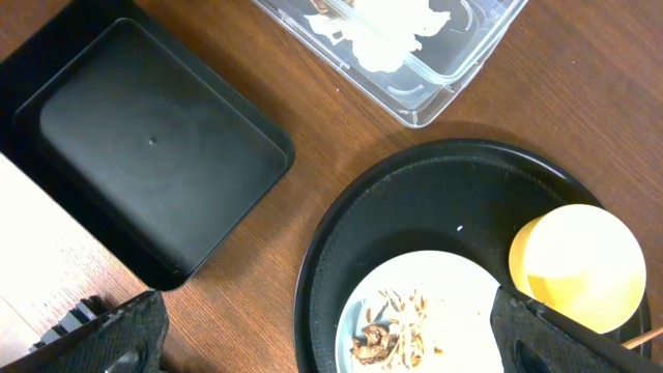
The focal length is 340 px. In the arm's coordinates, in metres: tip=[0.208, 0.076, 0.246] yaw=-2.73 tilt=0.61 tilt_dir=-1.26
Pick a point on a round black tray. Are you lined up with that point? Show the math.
Round black tray: pixel (450, 196)
Going straight down, the gripper lands at: (313, 257)
Gap right in the picture ≈ 0.147 m
Gap up in the picture ≈ 0.065 m
Picture right, in the arm's axes = (cos(yaw), sin(yaw)) = (cos(-2.73), sin(-2.73)) = (-0.916, -0.400)
Picture up, in the arm's axes = (-sin(yaw), cos(yaw)) = (0.400, -0.916)
Move = gap right × picture right + gap up × picture up = 0.147 × (-0.916, -0.400) + 0.065 × (0.400, -0.916) = (-0.109, -0.118) m
New position = tip + move = (0.208, 0.076) + (-0.109, -0.118) = (0.099, -0.042) m
Distance to move = √((-0.109)² + (-0.118)²) = 0.161 m
Lined up (within 0.02 m)? 0.161 ≥ 0.02, so no
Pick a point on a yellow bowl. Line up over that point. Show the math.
Yellow bowl: pixel (576, 260)
Going straight down, the gripper lands at: (313, 257)
Gap right in the picture ≈ 0.278 m
Gap up in the picture ≈ -0.003 m
Picture right, in the arm's axes = (cos(yaw), sin(yaw)) = (cos(-2.73), sin(-2.73)) = (-0.916, -0.400)
Picture up, in the arm's axes = (-sin(yaw), cos(yaw)) = (0.400, -0.916)
Move = gap right × picture right + gap up × picture up = 0.278 × (-0.916, -0.400) + (-0.003) × (0.400, -0.916) = (-0.256, -0.108) m
New position = tip + move = (0.208, 0.076) + (-0.256, -0.108) = (-0.048, -0.032) m
Distance to move = √((-0.256)² + (-0.108)²) = 0.278 m
Lined up before the move (within 0.02 m)? 0.278 ≥ 0.02, so no
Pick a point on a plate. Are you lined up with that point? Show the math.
Plate: pixel (452, 280)
Going straight down, the gripper lands at: (313, 257)
Gap right in the picture ≈ 0.144 m
Gap up in the picture ≈ -0.023 m
Picture right, in the arm's axes = (cos(yaw), sin(yaw)) = (cos(-2.73), sin(-2.73)) = (-0.916, -0.400)
Picture up, in the arm's axes = (-sin(yaw), cos(yaw)) = (0.400, -0.916)
Move = gap right × picture right + gap up × picture up = 0.144 × (-0.916, -0.400) + (-0.023) × (0.400, -0.916) = (-0.141, -0.037) m
New position = tip + move = (0.208, 0.076) + (-0.141, -0.037) = (0.067, 0.039) m
Distance to move = √((-0.141)² + (-0.037)²) = 0.146 m
Lined up (within 0.02 m)? 0.146 ≥ 0.02, so no
